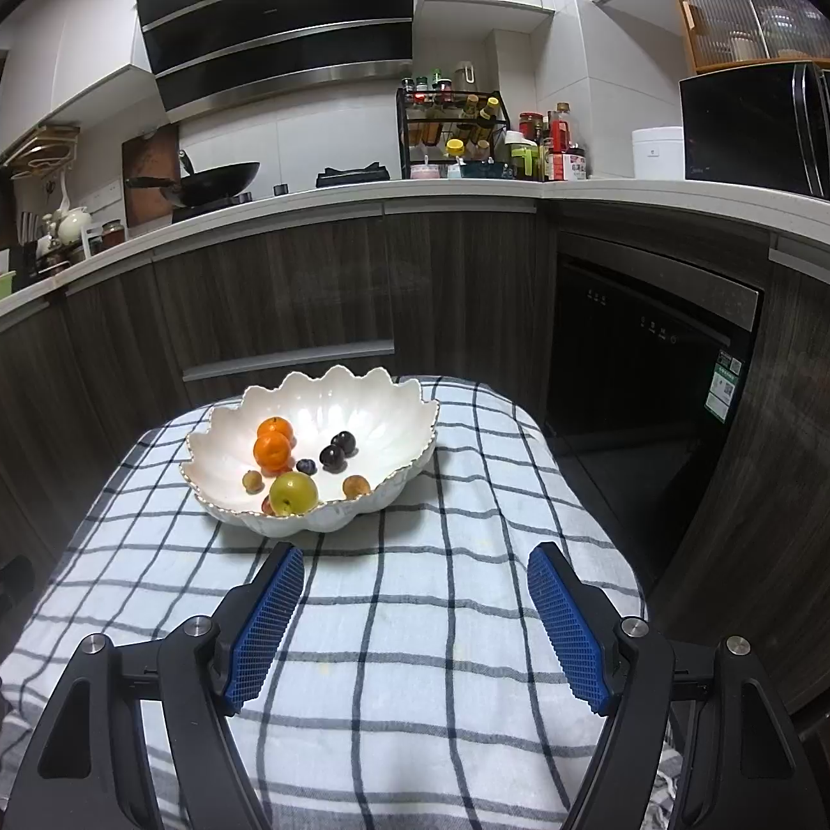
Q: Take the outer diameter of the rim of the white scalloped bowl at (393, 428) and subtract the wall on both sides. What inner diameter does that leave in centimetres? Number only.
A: 26.9
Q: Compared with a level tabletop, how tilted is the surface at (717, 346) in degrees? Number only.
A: 89
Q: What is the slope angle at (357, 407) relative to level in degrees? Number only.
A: 51
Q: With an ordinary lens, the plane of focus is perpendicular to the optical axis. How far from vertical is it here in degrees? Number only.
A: 29
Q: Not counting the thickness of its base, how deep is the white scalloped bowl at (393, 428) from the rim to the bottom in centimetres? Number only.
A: 5.9
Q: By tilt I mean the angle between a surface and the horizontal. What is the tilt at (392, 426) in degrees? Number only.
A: 43
